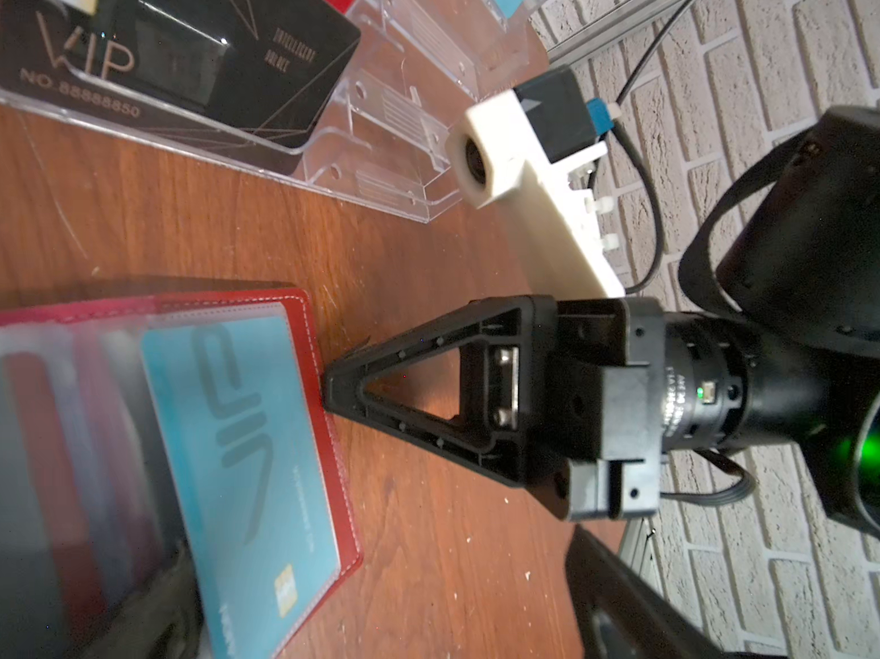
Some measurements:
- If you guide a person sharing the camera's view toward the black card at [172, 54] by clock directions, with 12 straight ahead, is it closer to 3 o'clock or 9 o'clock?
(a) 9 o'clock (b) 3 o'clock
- a
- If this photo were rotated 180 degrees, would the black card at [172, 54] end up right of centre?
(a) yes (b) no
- a
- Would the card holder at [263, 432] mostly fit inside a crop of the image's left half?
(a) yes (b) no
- a
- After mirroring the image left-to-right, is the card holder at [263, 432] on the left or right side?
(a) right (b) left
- a
